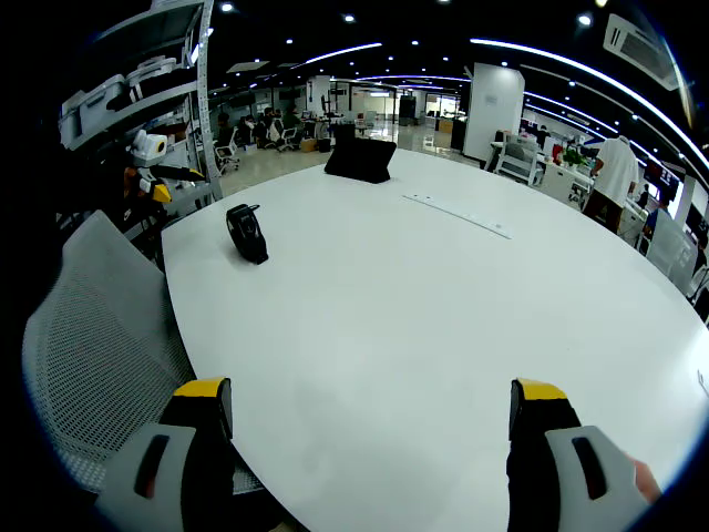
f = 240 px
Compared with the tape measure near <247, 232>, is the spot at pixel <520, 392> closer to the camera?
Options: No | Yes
Yes
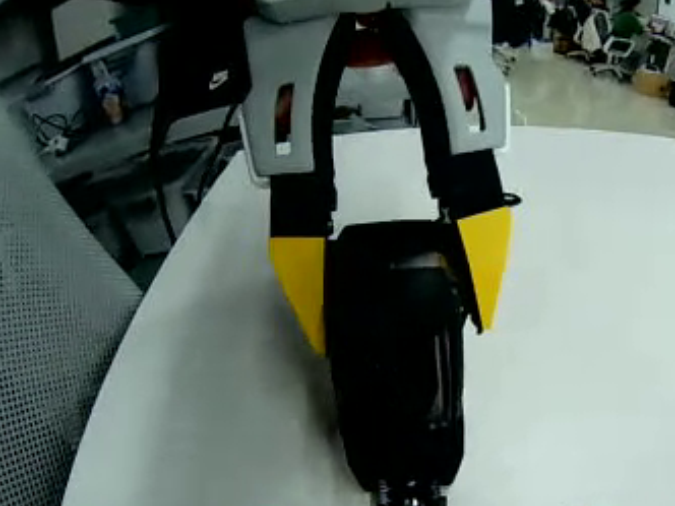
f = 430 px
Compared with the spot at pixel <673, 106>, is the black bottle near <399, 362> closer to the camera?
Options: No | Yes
Yes
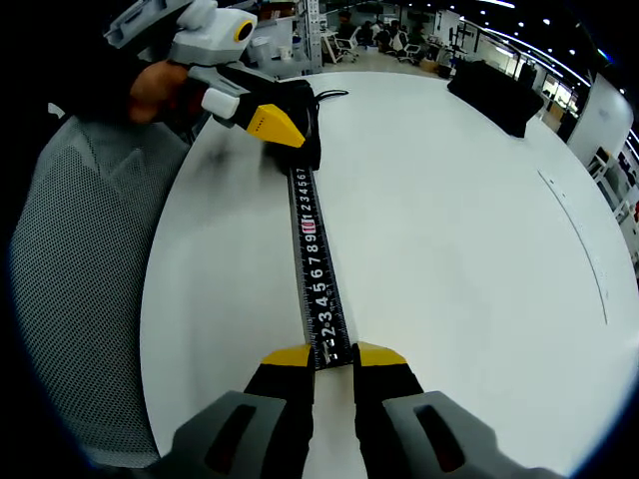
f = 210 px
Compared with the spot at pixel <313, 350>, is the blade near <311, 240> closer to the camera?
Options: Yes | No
No
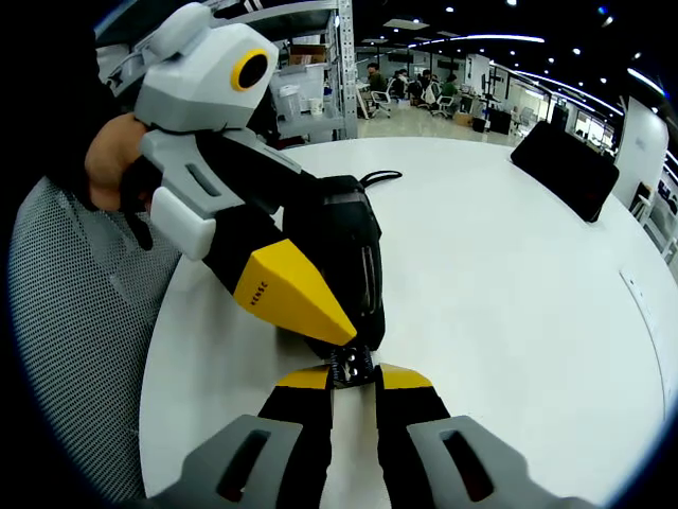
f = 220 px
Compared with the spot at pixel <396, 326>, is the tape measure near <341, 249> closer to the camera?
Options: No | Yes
Yes
